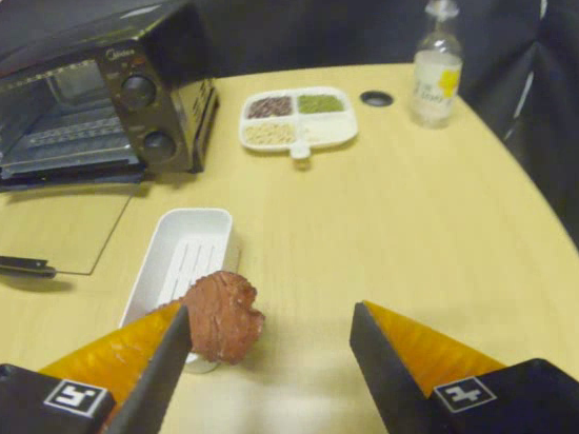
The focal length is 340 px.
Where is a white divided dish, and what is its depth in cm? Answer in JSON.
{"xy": [298, 132], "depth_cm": 43.4}
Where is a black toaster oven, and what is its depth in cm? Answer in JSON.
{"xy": [92, 111], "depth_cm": 49.8}
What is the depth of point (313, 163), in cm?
40.5
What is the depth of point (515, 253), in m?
0.259
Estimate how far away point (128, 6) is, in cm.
57.4
